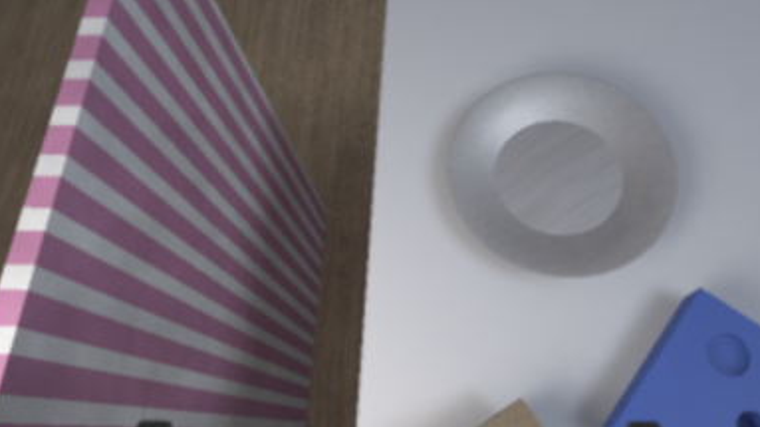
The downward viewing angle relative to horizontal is 67°.
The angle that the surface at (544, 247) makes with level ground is 21°.
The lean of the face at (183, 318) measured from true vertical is 0°.
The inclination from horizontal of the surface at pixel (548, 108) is 22°.
